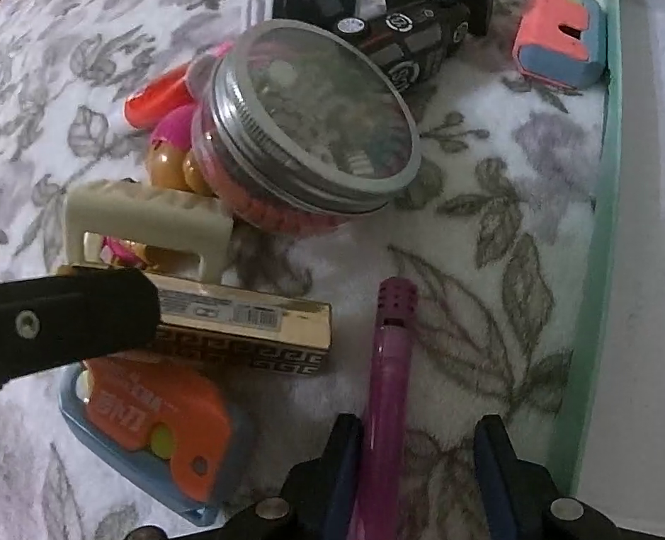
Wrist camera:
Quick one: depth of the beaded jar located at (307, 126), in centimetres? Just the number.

11.9

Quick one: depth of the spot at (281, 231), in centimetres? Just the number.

12.9

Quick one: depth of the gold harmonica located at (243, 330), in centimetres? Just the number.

11.7

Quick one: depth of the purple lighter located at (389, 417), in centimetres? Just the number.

11.2

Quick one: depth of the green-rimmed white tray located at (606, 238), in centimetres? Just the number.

11.2

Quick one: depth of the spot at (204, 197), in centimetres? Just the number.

12.6

